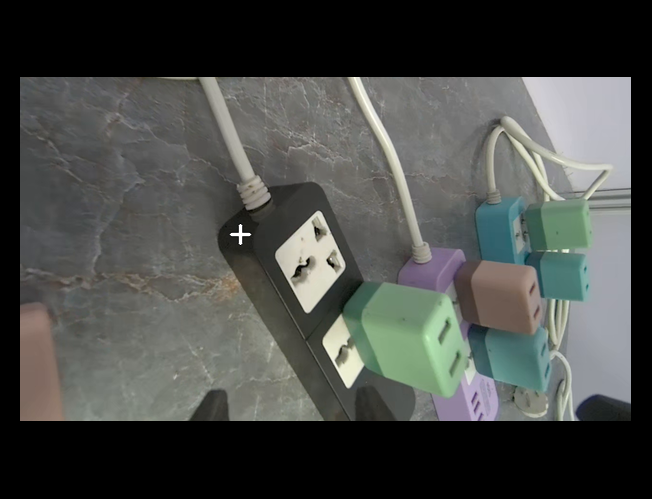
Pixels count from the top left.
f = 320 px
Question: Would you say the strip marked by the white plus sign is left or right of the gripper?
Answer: Left.

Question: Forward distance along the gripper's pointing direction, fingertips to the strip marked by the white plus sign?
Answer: 6.5 centimetres.

